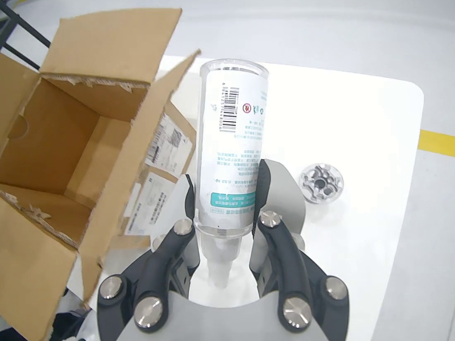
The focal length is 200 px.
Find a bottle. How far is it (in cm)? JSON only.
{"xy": [233, 85], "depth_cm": 9.4}
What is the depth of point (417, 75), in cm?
95.8
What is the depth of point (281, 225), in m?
0.081
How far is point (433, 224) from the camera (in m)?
0.705
